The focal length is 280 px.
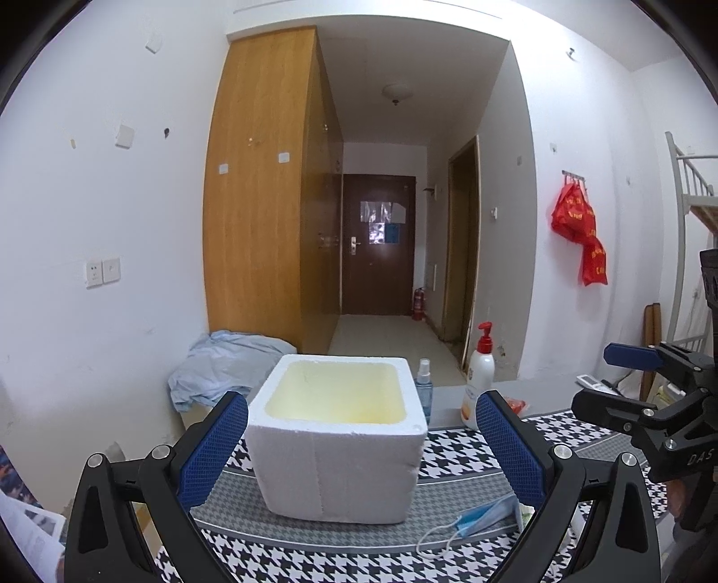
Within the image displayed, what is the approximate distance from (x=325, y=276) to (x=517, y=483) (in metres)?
2.41

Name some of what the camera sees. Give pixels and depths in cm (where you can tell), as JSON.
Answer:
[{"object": "white foam box", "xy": [334, 442], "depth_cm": 23.1}, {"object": "wooden wardrobe", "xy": [265, 189], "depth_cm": 129.9}, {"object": "blue face mask", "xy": [483, 520], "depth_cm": 25.1}, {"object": "houndstooth mat", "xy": [452, 558]}]

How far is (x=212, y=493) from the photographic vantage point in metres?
0.29

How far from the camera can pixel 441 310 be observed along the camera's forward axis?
310.3 cm

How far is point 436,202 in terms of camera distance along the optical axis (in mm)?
3199

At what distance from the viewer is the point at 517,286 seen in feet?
4.85

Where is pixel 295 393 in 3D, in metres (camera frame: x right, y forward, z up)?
(-0.094, 0.378, -0.116)

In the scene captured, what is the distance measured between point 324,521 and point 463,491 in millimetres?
196

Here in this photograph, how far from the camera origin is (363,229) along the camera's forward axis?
3776mm

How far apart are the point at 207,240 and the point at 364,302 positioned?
2.82m

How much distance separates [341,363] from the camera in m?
0.38

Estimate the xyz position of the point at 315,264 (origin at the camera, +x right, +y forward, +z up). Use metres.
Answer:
(-0.316, 1.885, 0.328)

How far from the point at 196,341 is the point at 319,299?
101.0cm

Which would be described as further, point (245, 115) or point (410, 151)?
point (410, 151)

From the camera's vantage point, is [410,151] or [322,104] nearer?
[322,104]

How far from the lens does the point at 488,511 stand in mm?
260

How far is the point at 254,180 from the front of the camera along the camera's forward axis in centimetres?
128.5

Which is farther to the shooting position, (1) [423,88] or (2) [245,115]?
(1) [423,88]
